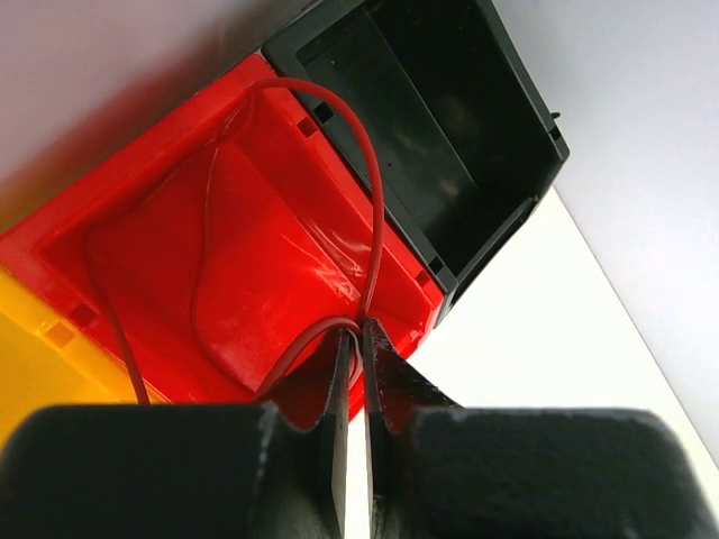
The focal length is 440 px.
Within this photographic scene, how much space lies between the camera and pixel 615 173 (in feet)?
1.078

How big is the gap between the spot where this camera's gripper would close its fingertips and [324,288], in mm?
131

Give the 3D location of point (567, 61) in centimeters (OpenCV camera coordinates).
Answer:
(13.6, -14.2, 28.9)

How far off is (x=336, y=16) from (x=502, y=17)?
0.151 meters

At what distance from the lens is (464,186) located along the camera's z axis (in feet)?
1.053

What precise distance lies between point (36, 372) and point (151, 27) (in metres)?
0.178

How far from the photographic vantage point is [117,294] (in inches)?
8.88

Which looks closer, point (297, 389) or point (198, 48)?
point (297, 389)

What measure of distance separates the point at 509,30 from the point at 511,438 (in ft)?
1.104

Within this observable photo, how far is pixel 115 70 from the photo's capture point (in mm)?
213

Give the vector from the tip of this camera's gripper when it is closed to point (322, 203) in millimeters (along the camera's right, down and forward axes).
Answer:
(-19, -55, 80)

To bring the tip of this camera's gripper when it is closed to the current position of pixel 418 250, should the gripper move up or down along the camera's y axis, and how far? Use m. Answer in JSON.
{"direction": "up", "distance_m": 0.029}

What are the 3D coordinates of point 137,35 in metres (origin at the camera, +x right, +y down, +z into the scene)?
(-0.111, -0.119, 0.214)

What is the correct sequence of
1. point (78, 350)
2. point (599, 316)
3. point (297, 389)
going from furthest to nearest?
point (599, 316), point (78, 350), point (297, 389)

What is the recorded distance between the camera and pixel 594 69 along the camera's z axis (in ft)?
0.919

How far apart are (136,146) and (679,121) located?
30.3 centimetres

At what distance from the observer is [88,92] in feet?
0.688

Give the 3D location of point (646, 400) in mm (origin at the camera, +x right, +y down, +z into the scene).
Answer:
(299, 130, 459)

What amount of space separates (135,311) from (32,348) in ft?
0.155

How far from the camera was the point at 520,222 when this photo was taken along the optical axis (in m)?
0.298

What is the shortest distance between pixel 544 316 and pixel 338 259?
0.680 ft

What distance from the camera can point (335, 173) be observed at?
0.203m

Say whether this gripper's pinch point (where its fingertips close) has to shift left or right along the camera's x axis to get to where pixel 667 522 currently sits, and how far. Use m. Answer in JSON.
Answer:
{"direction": "right", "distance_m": 0.022}

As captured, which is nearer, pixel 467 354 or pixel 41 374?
pixel 41 374

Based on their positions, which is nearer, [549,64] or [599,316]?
[549,64]

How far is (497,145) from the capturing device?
284 mm

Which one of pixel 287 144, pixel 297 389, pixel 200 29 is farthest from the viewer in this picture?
pixel 200 29
